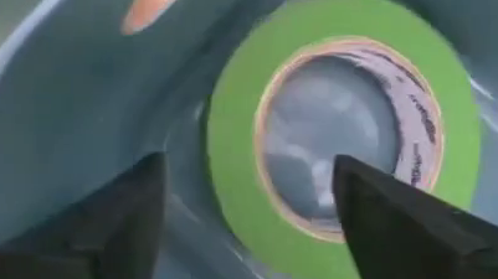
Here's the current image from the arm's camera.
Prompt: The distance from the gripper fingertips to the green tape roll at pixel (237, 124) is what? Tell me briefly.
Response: 5.5 centimeters in a straight line.

